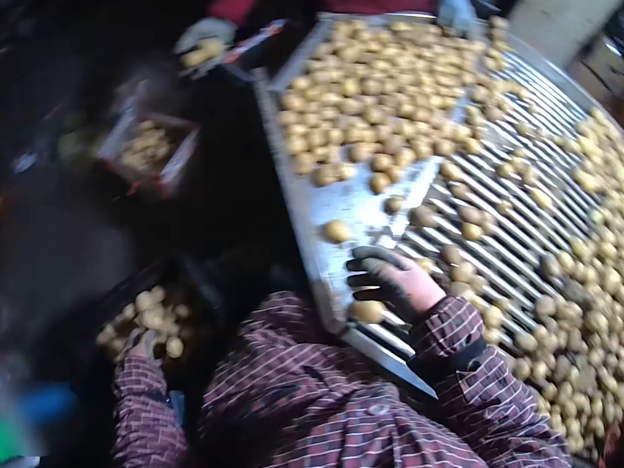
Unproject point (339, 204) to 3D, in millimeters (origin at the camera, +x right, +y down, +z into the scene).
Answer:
(53, -56, 614)

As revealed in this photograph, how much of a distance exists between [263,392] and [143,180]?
72.3 centimetres

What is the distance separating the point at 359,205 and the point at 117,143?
766 millimetres

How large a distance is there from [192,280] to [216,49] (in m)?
0.541

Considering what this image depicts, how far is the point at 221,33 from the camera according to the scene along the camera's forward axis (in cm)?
62.3

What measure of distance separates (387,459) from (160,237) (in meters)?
1.152

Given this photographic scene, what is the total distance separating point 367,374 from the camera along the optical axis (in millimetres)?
432

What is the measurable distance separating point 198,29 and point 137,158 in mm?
460

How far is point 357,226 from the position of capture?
60.5 centimetres

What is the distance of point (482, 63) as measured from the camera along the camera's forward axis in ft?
2.282

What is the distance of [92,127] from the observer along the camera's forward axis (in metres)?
1.283

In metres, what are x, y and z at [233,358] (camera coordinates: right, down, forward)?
(-0.126, 0.204, 0.487)

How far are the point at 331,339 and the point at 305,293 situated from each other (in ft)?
0.303

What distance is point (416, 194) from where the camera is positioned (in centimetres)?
62.5

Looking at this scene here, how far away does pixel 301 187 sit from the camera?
23.85 inches

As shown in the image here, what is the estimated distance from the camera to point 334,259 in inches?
22.39

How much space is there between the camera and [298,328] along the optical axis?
1.715 ft

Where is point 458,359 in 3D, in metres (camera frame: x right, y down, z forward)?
(0.180, 0.153, 0.339)
